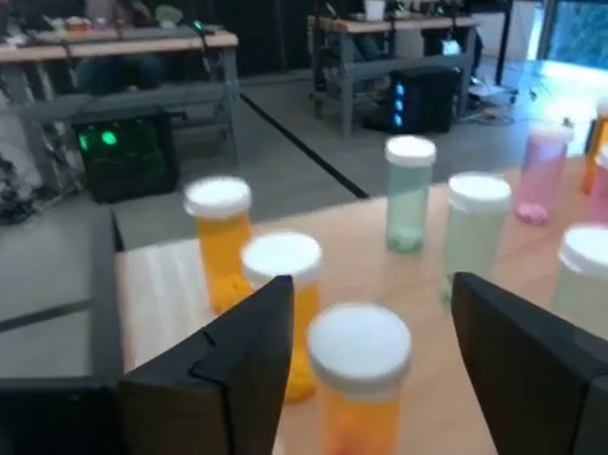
Input: Which way, right or left, should the view swing so the shot moves off the small orange bottle located at column 359, row 336 and onto the white cap located at column 605, row 253?
Output: right
Input: Suppose the small orange bottle located at column 359, row 336 is to be moved into the white cap located at column 605, row 253's column of the photo. Is the needed shift toward the left?
Output: no
